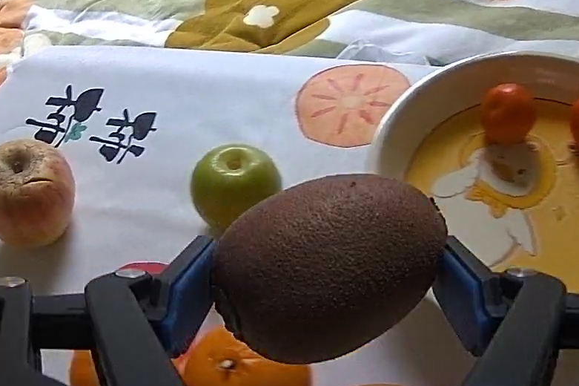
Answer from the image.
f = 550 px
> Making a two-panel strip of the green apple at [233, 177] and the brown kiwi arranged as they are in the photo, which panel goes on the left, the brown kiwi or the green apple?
The green apple.
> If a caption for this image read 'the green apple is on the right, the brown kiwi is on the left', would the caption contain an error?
Yes.
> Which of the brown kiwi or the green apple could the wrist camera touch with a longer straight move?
The green apple.
